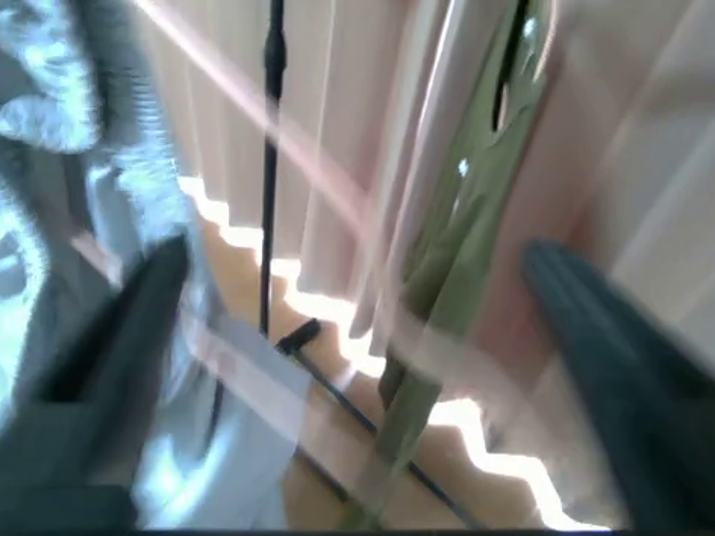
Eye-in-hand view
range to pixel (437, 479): 1.047 m
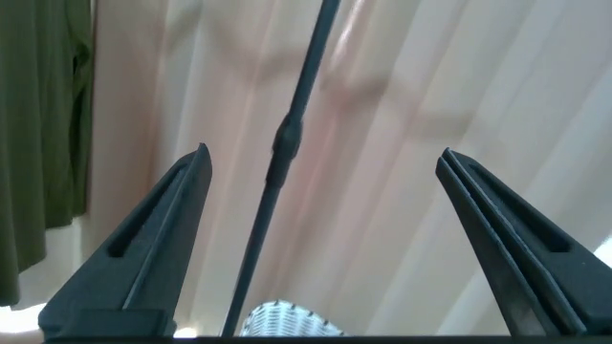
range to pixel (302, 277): 0.768 m
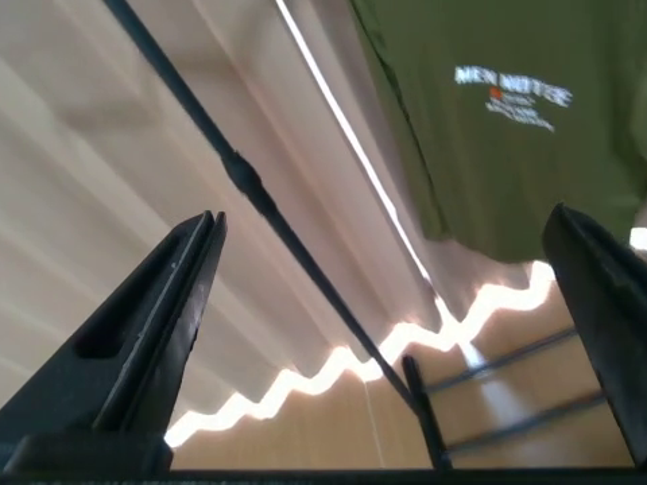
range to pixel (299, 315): 1.048 m
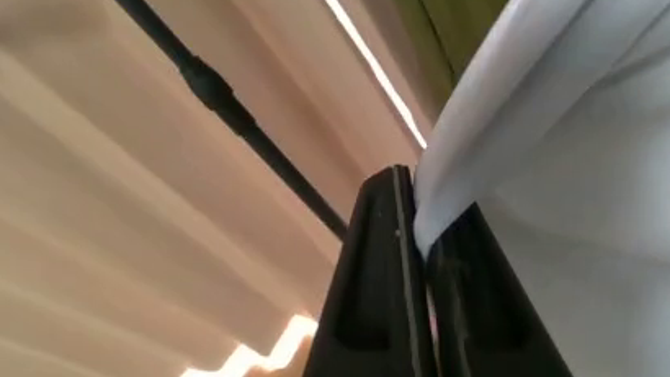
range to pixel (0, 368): 1.171 m
